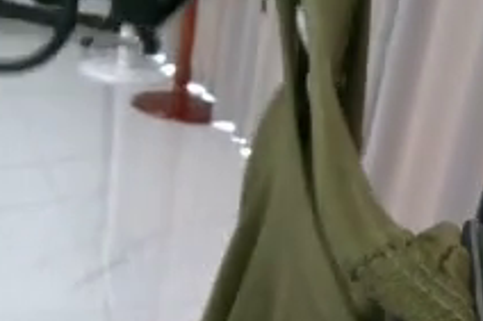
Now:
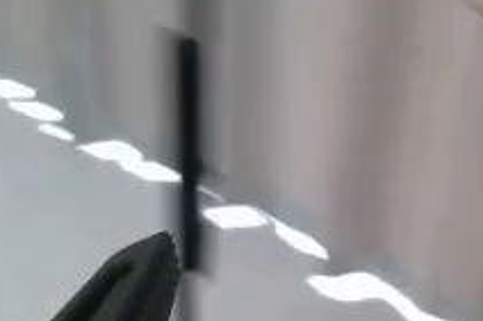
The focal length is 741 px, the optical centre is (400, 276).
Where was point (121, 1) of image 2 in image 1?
[416, 144]
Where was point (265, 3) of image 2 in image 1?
out of view
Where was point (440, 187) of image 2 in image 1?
out of view
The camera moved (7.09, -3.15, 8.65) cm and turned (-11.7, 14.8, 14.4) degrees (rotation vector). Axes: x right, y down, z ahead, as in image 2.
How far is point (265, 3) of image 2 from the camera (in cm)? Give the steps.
Match in image 1: out of view, so can't triangulate
Estimated depth ≈ 156.4 cm
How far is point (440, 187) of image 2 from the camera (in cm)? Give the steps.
Match in image 1: out of view, so can't triangulate
Estimated depth ≈ 144.6 cm
